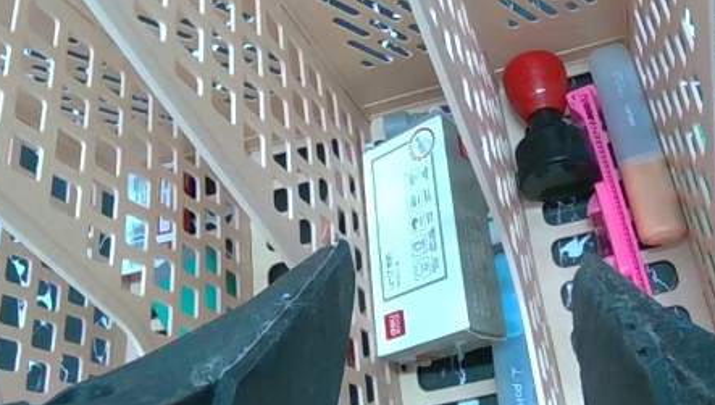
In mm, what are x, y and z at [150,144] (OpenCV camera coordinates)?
(-96, -28, 351)

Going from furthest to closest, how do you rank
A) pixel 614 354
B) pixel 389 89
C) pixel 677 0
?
1. pixel 389 89
2. pixel 677 0
3. pixel 614 354

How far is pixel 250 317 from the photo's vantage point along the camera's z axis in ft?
0.358

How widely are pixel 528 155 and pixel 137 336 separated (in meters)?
0.196

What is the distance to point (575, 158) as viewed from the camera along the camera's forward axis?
0.331 m

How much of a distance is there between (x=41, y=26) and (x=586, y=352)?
26.2cm

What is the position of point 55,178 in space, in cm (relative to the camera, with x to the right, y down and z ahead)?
(-11.4, -1.0, 28.8)

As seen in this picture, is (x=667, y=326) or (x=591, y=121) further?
(x=591, y=121)

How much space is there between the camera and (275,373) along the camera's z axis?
0.098 meters

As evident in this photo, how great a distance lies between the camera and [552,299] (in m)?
0.344

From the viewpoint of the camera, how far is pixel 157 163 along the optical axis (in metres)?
0.354

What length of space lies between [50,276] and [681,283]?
1.044 ft

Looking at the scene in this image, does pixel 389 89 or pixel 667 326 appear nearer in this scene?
pixel 667 326

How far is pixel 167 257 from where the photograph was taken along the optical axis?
0.340m

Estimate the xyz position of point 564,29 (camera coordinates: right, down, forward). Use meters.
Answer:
(0.110, -0.092, 0.356)

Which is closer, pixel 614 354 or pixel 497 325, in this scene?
pixel 614 354

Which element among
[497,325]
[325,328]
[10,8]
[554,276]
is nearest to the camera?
[325,328]

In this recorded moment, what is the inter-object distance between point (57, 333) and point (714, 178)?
0.322m

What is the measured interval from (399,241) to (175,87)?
0.507 feet

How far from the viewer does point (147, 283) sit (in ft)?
1.055

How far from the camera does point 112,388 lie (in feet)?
0.271

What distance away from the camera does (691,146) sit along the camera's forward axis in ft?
0.873

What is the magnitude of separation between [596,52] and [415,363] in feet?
0.635
